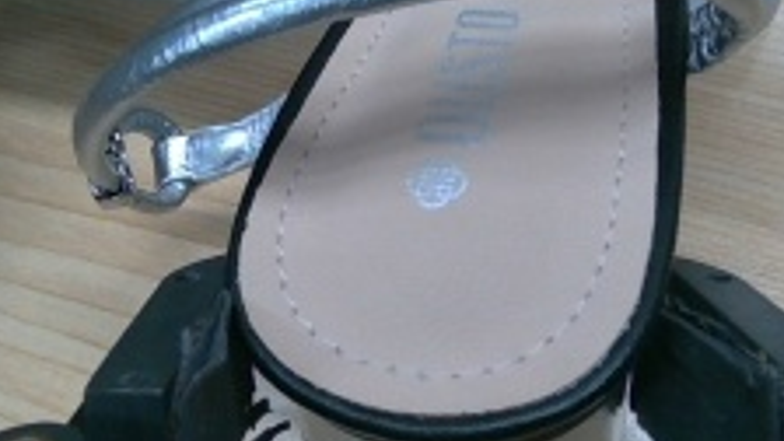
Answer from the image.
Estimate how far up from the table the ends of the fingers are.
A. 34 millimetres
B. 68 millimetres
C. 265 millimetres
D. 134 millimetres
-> A
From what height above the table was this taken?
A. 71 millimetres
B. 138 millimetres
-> B
